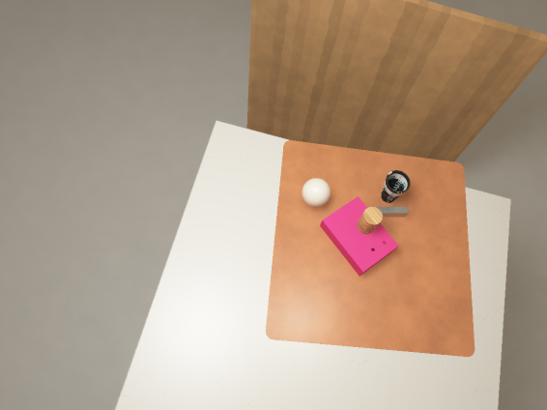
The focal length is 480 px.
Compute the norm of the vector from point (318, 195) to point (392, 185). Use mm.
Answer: approximately 169 mm
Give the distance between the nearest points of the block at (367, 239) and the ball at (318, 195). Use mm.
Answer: approximately 25 mm
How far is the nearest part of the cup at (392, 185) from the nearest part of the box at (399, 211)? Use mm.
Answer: approximately 14 mm
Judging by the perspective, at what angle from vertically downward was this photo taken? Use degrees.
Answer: approximately 24°
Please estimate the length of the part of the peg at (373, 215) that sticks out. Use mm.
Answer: approximately 51 mm
